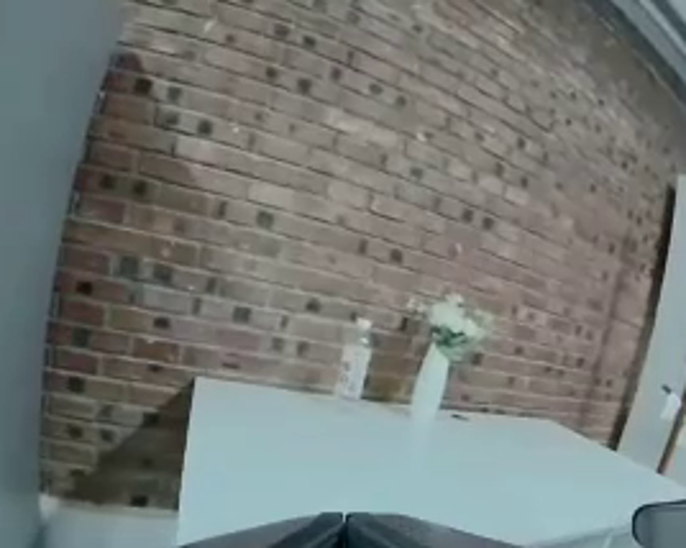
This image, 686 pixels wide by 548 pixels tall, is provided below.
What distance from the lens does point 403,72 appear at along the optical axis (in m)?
1.006

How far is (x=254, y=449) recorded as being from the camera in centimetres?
56.3

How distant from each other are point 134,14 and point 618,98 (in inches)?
66.71

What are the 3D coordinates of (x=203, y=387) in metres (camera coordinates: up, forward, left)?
(-0.244, 0.787, 0.306)

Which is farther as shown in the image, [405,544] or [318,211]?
[318,211]

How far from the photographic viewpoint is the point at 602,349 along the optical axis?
138.6 cm

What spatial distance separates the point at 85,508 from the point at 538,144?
5.530 feet

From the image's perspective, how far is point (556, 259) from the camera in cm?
124.8

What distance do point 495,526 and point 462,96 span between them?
42.49 inches

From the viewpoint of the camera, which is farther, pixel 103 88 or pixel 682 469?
pixel 682 469

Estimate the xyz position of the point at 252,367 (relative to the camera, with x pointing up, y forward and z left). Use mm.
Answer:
(-223, 896, 220)

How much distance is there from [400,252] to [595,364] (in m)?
1.019

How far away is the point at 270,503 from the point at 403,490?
0.230 metres

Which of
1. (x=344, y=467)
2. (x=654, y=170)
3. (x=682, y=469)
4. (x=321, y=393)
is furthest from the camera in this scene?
(x=654, y=170)

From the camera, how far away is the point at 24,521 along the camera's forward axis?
1.822 feet

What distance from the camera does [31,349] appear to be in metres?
0.606

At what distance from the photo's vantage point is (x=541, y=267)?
1.220 m

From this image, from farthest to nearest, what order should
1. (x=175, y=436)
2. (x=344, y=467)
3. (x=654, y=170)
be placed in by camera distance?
(x=654, y=170) → (x=175, y=436) → (x=344, y=467)

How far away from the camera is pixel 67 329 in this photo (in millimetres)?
741

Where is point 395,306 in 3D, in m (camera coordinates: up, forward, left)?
(-0.084, 1.026, -0.141)

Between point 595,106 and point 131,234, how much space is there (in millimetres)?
1602

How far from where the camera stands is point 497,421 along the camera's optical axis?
1099 mm

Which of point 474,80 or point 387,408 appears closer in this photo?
point 387,408
